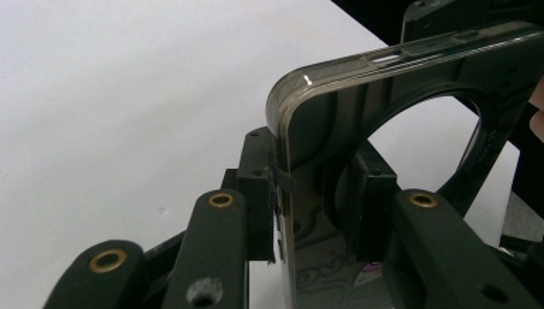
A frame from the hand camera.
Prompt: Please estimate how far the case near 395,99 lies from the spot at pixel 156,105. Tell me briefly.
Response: About 22.3 centimetres.

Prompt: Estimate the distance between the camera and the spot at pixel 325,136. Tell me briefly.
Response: 8.0 centimetres from the camera.

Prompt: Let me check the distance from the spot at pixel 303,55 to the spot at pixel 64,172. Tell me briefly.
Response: Around 27.4 centimetres.

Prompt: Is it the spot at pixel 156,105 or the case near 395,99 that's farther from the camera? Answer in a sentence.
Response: The spot at pixel 156,105 lies farther out.

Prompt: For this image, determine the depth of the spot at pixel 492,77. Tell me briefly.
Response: Roughly 8.5 centimetres.

